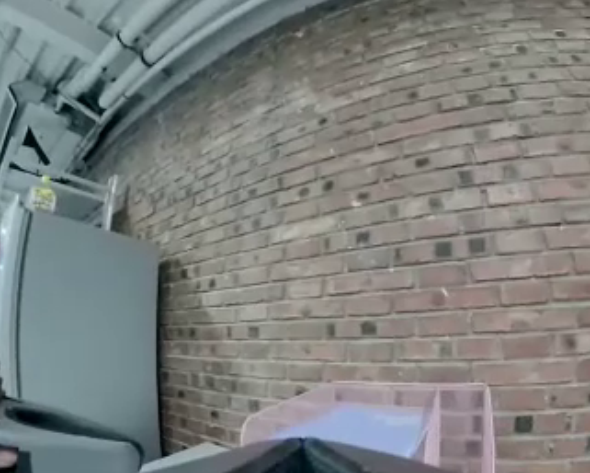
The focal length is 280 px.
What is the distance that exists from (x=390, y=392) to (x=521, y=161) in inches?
25.42

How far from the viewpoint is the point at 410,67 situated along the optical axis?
79.5 centimetres

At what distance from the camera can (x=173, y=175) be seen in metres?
1.24

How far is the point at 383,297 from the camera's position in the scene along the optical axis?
64.2 centimetres

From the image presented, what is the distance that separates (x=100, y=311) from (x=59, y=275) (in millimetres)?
174

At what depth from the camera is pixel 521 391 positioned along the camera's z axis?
0.42 metres

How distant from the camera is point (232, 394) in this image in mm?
776

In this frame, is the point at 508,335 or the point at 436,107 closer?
the point at 508,335

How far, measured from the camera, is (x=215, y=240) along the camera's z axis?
3.226 feet

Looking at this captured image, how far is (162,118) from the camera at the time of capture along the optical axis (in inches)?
58.25

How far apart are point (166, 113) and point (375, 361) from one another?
1.60 meters

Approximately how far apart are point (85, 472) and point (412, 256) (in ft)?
2.22

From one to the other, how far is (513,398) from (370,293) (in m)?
0.41

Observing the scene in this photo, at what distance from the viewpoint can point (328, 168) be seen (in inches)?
32.66

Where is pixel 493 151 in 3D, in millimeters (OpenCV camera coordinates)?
(481, -231, 609)

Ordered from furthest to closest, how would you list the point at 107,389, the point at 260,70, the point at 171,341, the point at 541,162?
the point at 260,70 → the point at 171,341 → the point at 107,389 → the point at 541,162

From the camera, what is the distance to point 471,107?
0.67 m

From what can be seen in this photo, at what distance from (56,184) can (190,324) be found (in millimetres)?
1007

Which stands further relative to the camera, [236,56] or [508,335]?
[236,56]

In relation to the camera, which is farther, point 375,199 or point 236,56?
point 236,56

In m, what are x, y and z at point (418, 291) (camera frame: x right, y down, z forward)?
(0.288, 0.120, 0.605)

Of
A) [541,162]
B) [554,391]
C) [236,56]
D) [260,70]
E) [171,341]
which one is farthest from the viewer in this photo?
[236,56]

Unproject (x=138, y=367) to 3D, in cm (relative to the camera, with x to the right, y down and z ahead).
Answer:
(-56.2, 43.5, 83.4)
